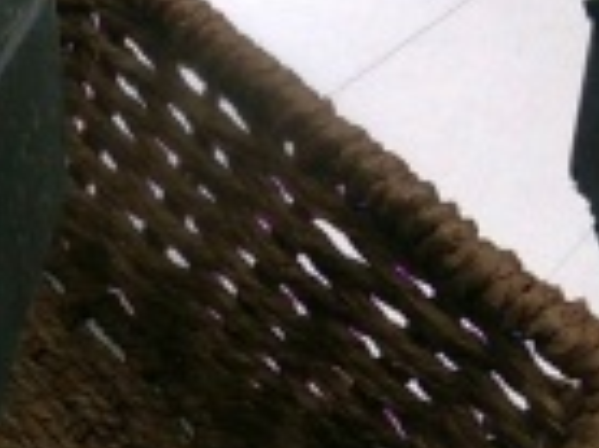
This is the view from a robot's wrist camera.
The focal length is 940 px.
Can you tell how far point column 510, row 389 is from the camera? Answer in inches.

5.9 inches.

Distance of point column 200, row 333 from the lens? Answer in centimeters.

20.8 centimeters.

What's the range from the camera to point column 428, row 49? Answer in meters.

0.338 meters.

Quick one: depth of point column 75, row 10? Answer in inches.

7.4 inches.

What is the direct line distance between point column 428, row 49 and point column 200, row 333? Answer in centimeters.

17.1 centimeters.

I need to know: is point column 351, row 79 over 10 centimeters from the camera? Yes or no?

Yes.

